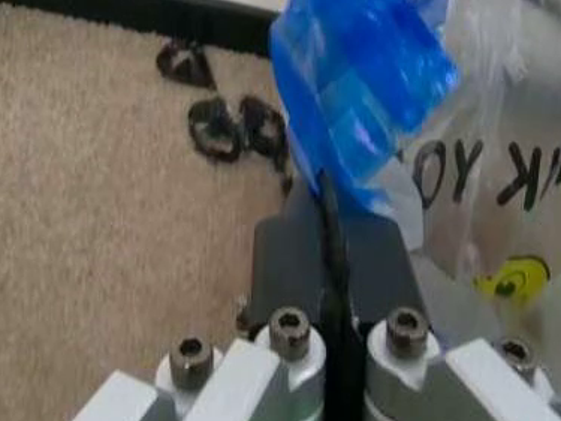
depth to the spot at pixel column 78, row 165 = 45.4 centimetres
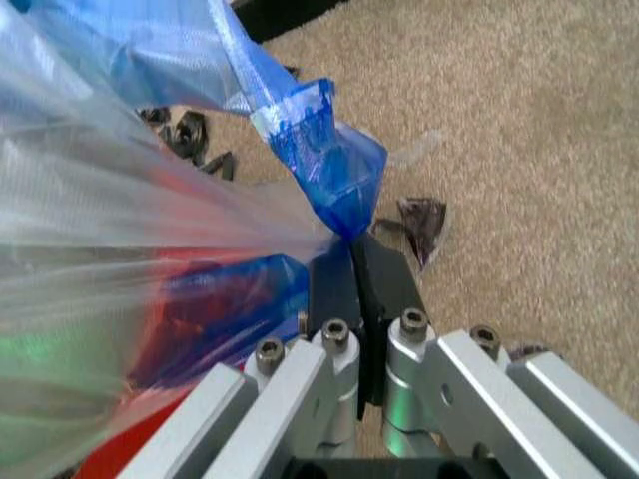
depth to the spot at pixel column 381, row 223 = 28.6 centimetres
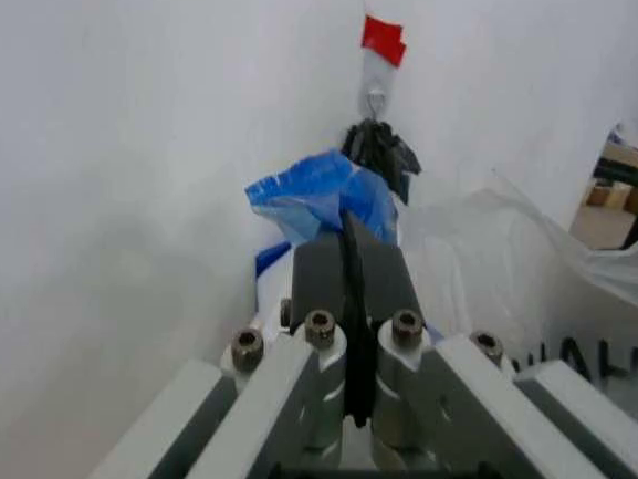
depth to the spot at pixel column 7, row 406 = 34.7 centimetres
